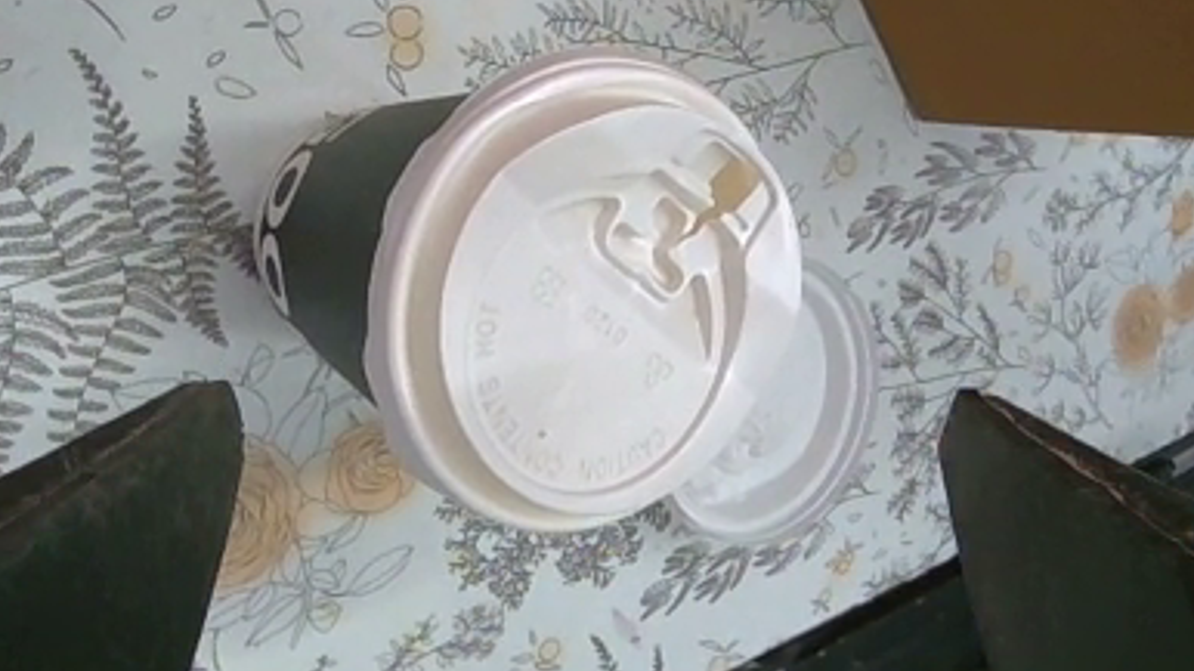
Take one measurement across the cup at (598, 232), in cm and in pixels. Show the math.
Physical size ~ 8.3 cm
Opposite edges: (379, 407), (737, 122)
Apparent size = sqrt((737 - 379)**2 + (407 - 122)**2) = 458 px
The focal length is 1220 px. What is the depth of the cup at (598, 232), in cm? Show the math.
Depth = focal length * physical size / apparent size = 1220 * 8.3 / 458 = 22.1 cm
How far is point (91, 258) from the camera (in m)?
0.279
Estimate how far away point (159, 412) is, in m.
0.130
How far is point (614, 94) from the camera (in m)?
0.215
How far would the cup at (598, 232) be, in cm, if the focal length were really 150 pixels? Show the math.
Depth = focal length * physical size / apparent size = 150 * 8.3 / 458 = 2.7 cm
